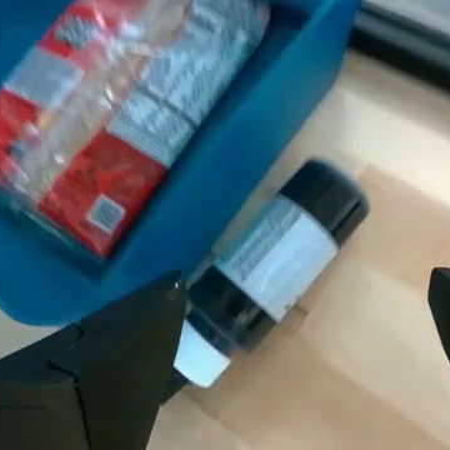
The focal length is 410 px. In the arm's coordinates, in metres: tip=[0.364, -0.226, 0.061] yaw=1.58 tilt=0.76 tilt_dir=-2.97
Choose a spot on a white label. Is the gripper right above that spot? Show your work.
White label: pixel (274, 261)
Going straight down, the gripper lands at: (328, 325)
Gap right in the picture ≈ -0.018 m
Gap up in the picture ≈ 0.019 m
Picture right, in the arm's axes = (cos(yaw), sin(yaw)) = (cos(1.58), sin(1.58)) = (-0.009, 1.000)
Picture up, in the arm's axes = (-sin(yaw), cos(yaw)) = (-1.000, -0.009)
Move = gap right × picture right + gap up × picture up = -0.018 × (-0.009, 1.000) + 0.019 × (-1.000, -0.009) = (-0.019, -0.018) m
New position = tip + move = (0.364, -0.226) + (-0.019, -0.018) = (0.345, -0.244) m
Distance to move = √((-0.019)² + (-0.018)²) = 0.026 m
Lined up (within 0.02 m)? 0.026 ≥ 0.02, so no
